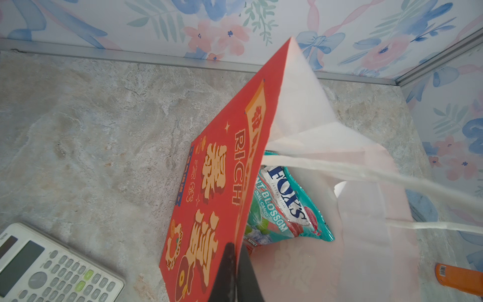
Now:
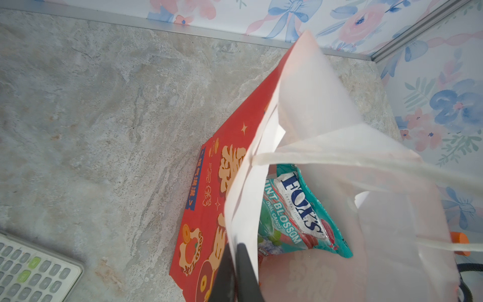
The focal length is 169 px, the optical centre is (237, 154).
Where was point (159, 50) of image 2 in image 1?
[194, 85]
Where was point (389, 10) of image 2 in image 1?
[415, 39]
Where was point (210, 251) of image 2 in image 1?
moved
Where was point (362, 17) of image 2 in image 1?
[386, 47]
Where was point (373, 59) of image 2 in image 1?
[397, 83]
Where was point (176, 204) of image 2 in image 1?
hidden
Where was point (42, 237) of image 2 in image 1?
[93, 252]
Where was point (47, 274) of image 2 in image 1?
[97, 286]
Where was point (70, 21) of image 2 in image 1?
[125, 65]
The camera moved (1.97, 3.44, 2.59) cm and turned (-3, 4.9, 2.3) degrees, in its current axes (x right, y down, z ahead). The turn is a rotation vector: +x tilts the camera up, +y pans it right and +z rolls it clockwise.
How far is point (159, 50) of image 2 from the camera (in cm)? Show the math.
Match in image 1: (194, 85)
Lens distortion: small, but non-square pixels can throw off triangulation
Depth ≈ 33.5 cm
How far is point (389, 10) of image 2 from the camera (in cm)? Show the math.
Match in image 1: (415, 39)
Lens distortion: small, but non-square pixels can throw off triangulation
Depth ≈ 49.9 cm
